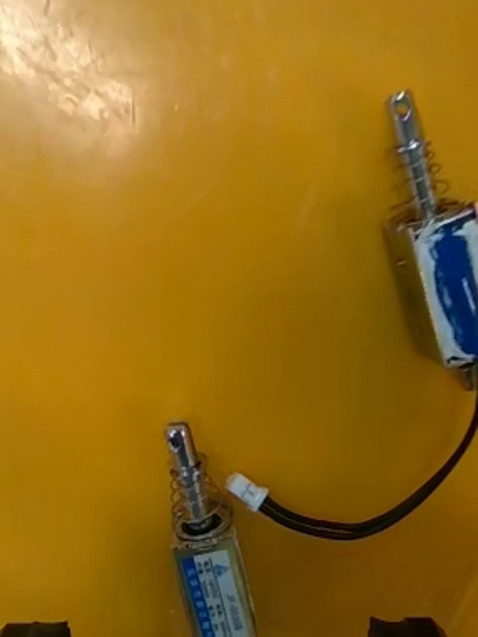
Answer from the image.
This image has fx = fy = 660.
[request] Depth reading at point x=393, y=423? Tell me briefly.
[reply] Close to 15.0 centimeters.
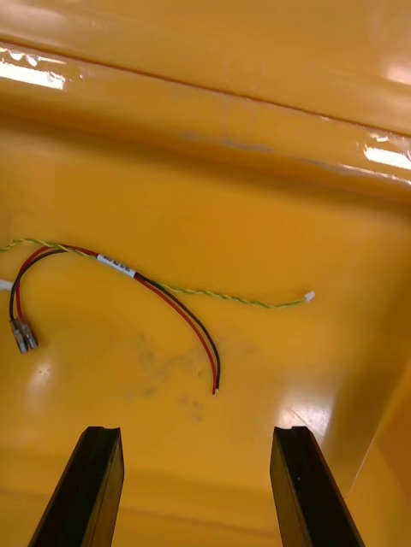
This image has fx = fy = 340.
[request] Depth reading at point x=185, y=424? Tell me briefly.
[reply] Close to 23.4 centimeters.
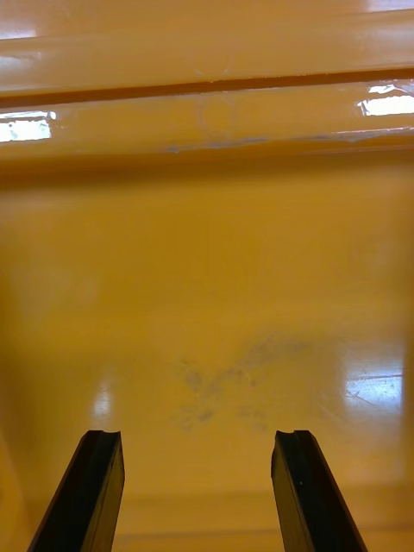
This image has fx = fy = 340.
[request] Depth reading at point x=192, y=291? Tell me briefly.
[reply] Close to 19.3 centimeters.
